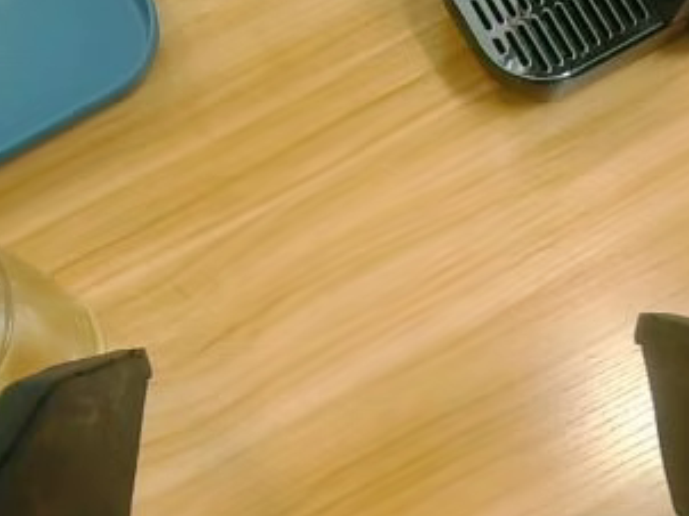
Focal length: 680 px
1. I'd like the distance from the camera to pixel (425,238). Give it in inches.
Approximately 12.1 inches.
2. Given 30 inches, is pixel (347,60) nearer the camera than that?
Yes.
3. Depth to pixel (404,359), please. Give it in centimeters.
Approximately 29.3 centimeters.
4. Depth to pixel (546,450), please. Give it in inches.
Approximately 11.0 inches.
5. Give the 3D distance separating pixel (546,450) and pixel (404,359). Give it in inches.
Approximately 2.9 inches.
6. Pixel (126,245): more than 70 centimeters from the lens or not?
No.
